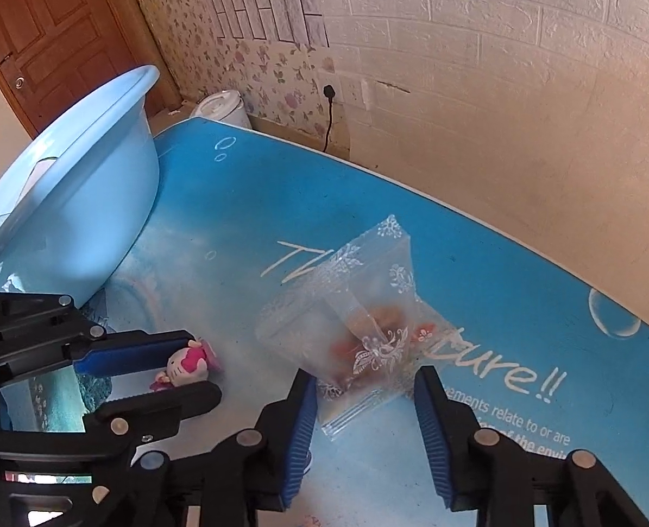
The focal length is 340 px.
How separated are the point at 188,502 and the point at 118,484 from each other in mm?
18

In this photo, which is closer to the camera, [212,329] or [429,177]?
[212,329]

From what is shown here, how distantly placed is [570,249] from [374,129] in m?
0.562

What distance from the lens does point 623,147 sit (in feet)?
1.079

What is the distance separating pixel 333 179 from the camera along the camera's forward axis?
0.210 meters

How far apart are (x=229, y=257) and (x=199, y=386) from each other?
0.084 m

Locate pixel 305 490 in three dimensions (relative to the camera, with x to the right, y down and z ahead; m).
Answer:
(-0.010, 0.088, 0.107)

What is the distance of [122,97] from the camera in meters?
0.149

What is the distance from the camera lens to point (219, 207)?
0.221 meters

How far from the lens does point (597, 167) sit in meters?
0.394

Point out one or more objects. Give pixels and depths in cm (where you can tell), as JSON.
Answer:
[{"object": "brown door", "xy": [43, 24]}, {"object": "figurine", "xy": [190, 362], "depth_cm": 12.9}, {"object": "clear plastic snack packet", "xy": [364, 327]}]

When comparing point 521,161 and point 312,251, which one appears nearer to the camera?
point 312,251

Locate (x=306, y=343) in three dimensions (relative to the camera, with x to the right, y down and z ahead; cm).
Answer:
(-0.6, 2.8, 11.3)

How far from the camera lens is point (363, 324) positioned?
0.112 meters

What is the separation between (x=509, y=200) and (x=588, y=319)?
58.5 centimetres

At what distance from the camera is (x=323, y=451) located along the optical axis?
11.6 cm

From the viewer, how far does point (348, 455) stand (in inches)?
4.45
